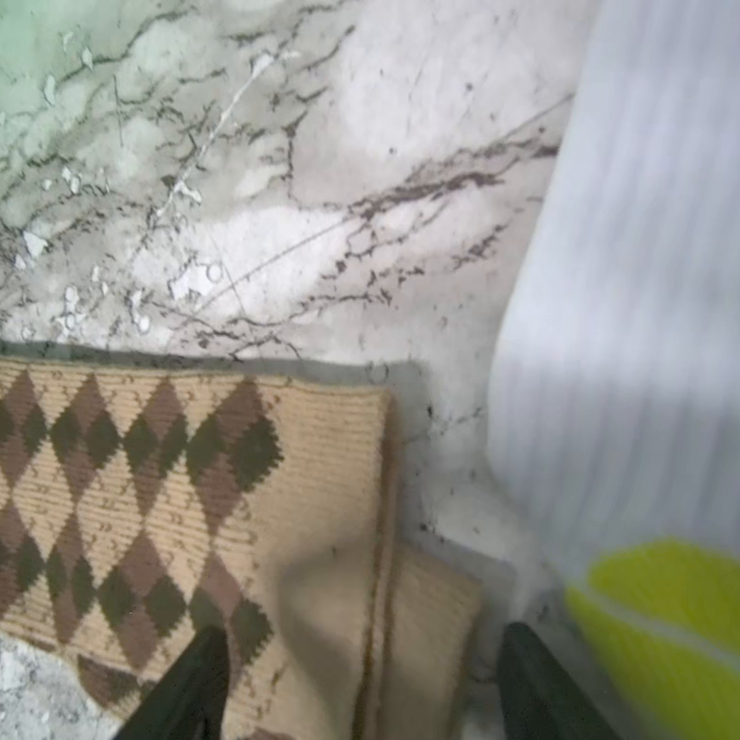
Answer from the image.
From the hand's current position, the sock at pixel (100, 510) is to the left.
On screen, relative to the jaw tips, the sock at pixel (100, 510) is higher.
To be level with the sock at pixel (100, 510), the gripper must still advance 4.6cm.
